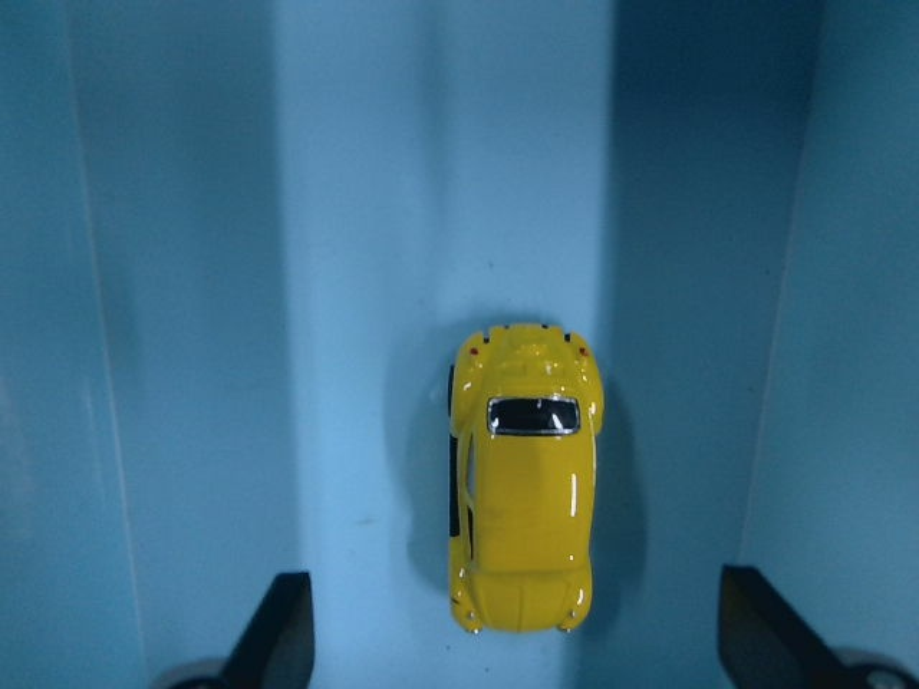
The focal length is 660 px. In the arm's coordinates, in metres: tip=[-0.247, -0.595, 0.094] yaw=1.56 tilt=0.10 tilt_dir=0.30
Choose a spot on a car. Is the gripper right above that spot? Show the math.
Car: at (524, 386)
Spot straight below the gripper: (498, 511)
Error right in the picture ≈ 0.009 m
Error up in the picture ≈ 0.038 m
Picture right, in the arm's axes = (cos(yaw), sin(yaw)) = (cos(1.56), sin(1.56)) = (0.011, 1.000)
Picture up, in the arm's axes = (-sin(yaw), cos(yaw)) = (-1.000, 0.011)
Move = error right * picture right + error up * picture up = 0.009 * (0.011, 1.000) + 0.038 * (-1.000, 0.011) = (-0.038, 0.009) m
New position = tip + move = (-0.247, -0.595) + (-0.038, 0.009) = (-0.285, -0.586) m
Length of the move = sqrt((-0.038)^2 + 0.009^2) = 0.039 m
Lined up (within 0.02 m)? 0.039 >= 0.02, so no
